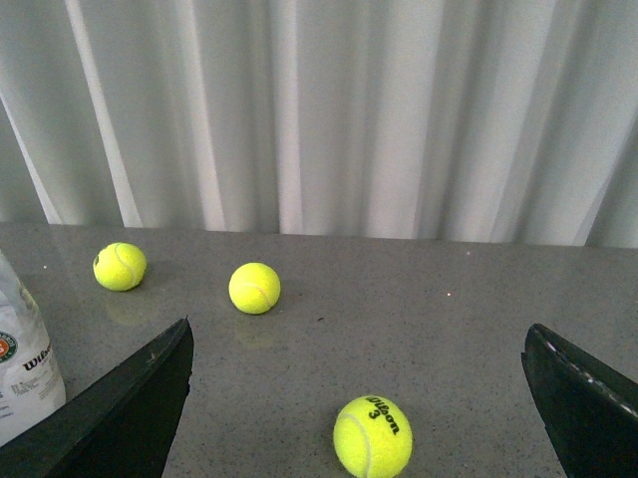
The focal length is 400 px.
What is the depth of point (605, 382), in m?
0.075
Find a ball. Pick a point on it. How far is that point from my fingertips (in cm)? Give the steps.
Where the fingertips would meet: pixel (350, 332), depth ≈ 10.0 cm
Ball: pixel (373, 432), depth ≈ 31.9 cm
Forward = object depth − fingertip depth = 31.9 − 10.0 = 21.9 cm
Right of the fingertips ≈ 3.5 cm
Down from the fingertips ≈ 13.0 cm
Total distance = √(forward² + right² + down²) = √(21.9² + 3.5² + 13.0²) = 25.7 cm
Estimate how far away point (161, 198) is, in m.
0.730
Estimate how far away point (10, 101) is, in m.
0.604
